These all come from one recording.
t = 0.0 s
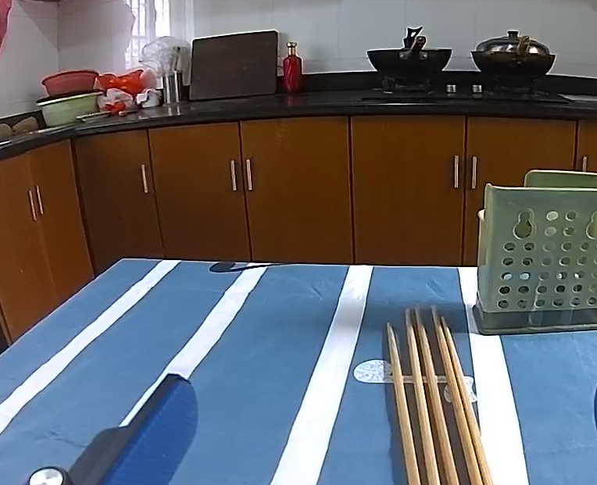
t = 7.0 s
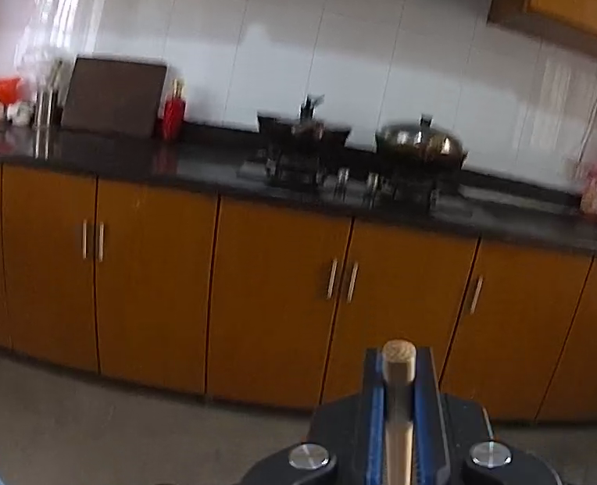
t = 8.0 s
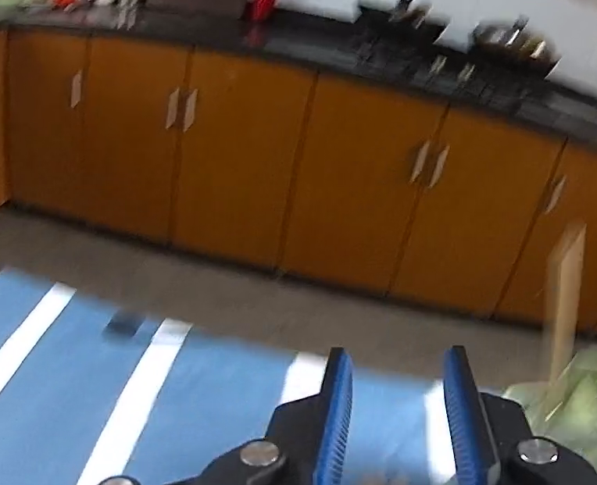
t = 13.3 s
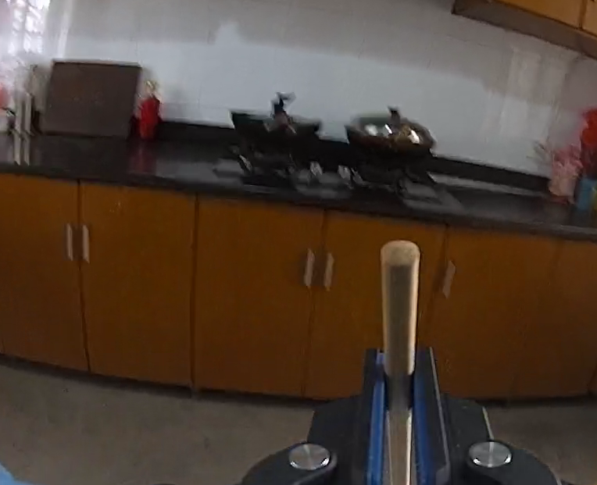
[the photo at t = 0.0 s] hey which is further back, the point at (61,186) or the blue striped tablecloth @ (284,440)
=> The point at (61,186)
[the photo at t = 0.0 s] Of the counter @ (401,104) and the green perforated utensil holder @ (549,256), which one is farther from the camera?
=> The counter
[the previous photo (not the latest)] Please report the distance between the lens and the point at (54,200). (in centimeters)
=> 161 cm
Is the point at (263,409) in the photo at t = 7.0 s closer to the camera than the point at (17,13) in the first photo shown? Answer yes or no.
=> Yes
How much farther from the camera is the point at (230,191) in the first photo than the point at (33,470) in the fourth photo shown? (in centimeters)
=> 55 cm
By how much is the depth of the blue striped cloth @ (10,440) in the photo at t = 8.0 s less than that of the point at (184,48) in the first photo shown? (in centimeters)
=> 180 cm
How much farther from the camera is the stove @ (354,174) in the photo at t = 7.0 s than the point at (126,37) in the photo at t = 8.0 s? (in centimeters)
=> 23 cm
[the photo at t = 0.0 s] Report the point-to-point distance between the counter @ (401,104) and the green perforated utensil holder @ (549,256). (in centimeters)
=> 116 cm
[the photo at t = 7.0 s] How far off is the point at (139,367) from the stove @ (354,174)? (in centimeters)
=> 93 cm
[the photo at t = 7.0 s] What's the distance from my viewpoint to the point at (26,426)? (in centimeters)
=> 124 cm
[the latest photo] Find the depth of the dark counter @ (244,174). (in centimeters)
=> 145 cm
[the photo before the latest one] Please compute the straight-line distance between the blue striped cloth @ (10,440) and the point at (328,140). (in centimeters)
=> 117 cm
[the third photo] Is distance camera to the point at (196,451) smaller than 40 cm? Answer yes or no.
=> Yes
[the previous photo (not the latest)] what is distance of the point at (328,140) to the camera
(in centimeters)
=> 134 cm
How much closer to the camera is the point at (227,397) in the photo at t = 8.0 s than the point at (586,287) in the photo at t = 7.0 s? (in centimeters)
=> 95 cm
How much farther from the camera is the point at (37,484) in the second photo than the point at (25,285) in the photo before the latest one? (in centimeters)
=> 61 cm
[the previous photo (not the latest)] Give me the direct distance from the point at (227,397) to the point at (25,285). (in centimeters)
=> 25 cm
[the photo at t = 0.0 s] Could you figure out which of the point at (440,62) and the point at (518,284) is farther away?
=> The point at (440,62)
